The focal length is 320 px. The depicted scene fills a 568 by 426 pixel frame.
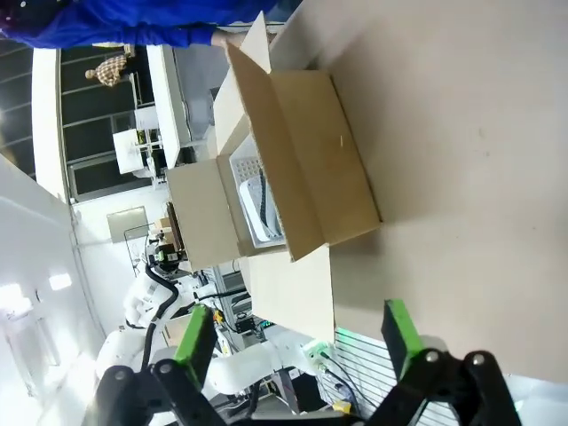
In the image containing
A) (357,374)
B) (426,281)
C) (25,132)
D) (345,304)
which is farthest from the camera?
(25,132)

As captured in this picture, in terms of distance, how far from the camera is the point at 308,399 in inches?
79.01

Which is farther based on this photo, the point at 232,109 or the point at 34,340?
the point at 34,340

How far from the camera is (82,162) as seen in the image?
487.3 cm

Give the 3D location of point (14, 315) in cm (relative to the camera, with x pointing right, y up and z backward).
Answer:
(-242.5, -85.2, -205.8)

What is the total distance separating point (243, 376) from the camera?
80.0cm

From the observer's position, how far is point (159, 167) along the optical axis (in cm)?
506.1

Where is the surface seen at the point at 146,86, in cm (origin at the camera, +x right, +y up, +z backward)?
(-243.2, 236.3, -496.9)

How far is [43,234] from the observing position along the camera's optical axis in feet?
11.699

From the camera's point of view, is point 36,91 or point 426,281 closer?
point 426,281

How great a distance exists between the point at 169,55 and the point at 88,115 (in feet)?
14.217

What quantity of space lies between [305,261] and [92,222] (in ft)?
18.982

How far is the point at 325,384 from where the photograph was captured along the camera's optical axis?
41.37 inches

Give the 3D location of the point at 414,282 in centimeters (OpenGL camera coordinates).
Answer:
(17.9, -8.6, -41.6)

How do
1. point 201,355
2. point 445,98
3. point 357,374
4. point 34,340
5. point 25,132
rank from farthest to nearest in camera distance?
point 25,132, point 34,340, point 357,374, point 445,98, point 201,355

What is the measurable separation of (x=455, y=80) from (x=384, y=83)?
0.107 m

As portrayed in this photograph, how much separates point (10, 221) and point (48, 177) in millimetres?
2001

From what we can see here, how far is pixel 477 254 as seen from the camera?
31.6 centimetres

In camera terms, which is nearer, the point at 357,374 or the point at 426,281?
the point at 426,281

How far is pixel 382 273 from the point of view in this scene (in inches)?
18.65

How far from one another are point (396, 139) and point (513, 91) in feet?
0.563

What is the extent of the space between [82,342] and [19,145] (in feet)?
11.037

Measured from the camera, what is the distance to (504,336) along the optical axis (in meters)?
0.294
